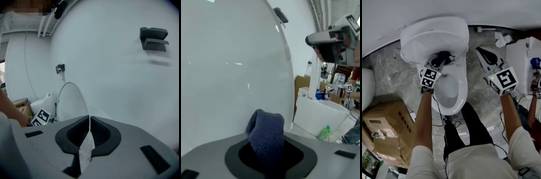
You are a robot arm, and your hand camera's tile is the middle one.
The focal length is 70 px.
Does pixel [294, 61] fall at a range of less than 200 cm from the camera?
Yep.
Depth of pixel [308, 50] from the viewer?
Pixel [308, 50] has a depth from the camera of 1.540 m.
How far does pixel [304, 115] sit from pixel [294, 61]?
From pixel [294, 61] to pixel [304, 115] it is 0.777 m.
